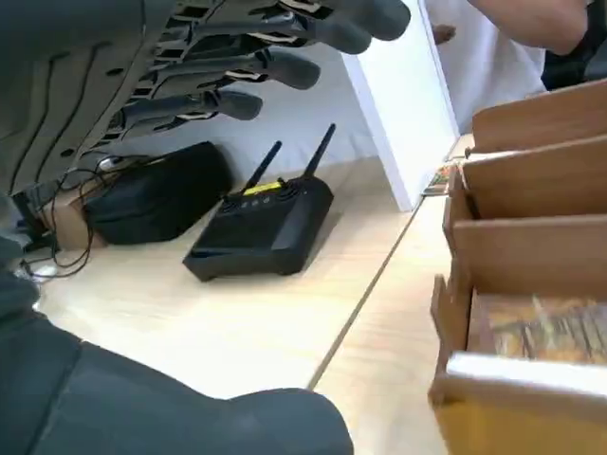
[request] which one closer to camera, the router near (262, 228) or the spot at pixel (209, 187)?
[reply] the router near (262, 228)
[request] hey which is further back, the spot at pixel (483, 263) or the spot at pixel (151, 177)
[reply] the spot at pixel (151, 177)
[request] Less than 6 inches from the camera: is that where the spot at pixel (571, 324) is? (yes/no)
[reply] no
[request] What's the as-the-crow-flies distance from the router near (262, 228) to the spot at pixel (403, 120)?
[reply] approximately 7.8 inches
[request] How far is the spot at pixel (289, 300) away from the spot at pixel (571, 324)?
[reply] approximately 10.0 inches
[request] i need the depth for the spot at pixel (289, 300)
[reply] approximately 16.2 inches
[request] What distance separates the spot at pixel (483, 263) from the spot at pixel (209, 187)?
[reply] approximately 24.0 inches
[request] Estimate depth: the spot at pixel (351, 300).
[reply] approximately 14.5 inches
